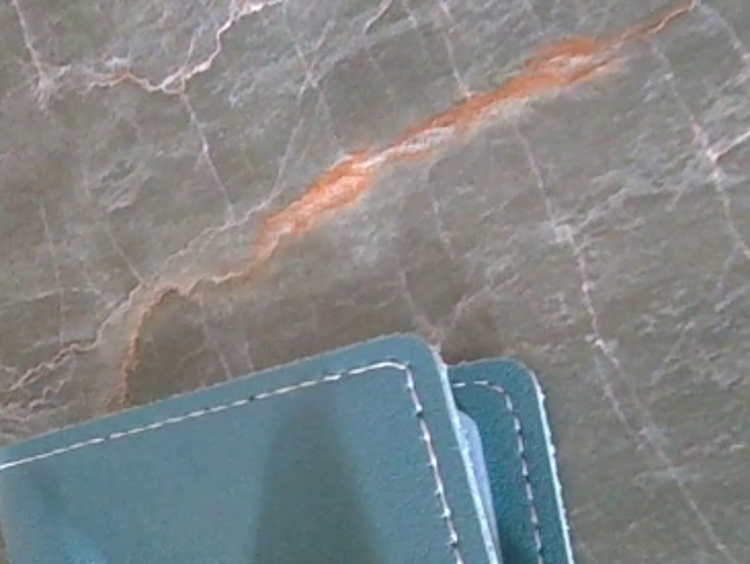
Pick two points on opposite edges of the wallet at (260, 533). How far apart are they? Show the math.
Actual size ≈ 7.7 cm
Edge pixels: (4, 532), (568, 536)
Size in pixels = sqrt((568 - 4)^2 + (536 - 532)^2) = 564 px
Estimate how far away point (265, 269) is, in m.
0.117
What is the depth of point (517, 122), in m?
0.103
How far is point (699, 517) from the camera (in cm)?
9.5
